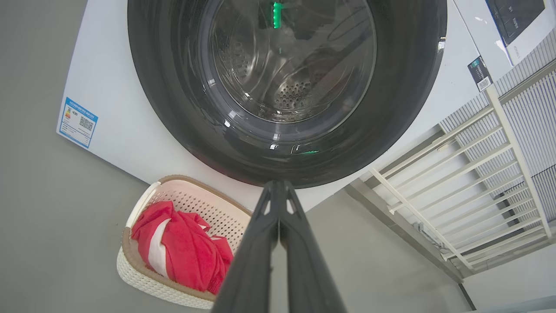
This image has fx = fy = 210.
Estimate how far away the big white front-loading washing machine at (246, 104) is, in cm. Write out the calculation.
Actual size ≈ 80.1 cm
Opposite edges: (61, 104), (462, 104)
Size in pixels = 462 − 61 = 401 px
Distance from the camera = focal length × actual size / size in pixels = 210 × 80.1 / 401 = 41.9 cm
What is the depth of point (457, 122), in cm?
136.1
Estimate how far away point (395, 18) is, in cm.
30.0
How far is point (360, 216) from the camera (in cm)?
145.6
